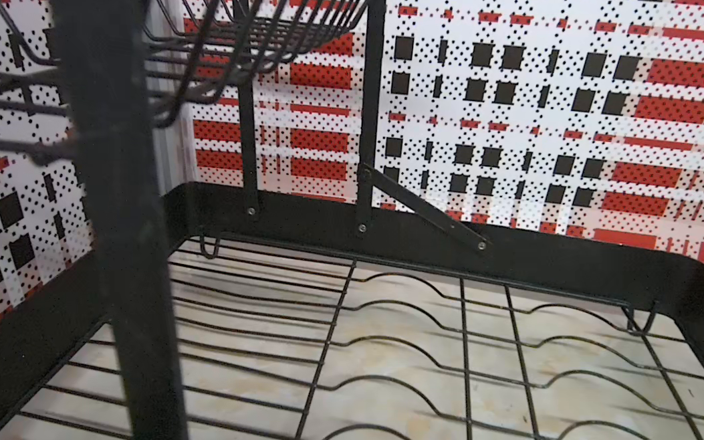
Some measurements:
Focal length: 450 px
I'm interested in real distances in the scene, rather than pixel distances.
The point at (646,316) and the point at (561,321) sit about 72 mm from each other.
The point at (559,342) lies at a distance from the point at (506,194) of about 234 mm.
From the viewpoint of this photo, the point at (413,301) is 353 mm away.
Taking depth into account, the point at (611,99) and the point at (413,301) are 301 mm apart.
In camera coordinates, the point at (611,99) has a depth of 464 mm.
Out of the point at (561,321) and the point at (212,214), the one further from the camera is the point at (212,214).
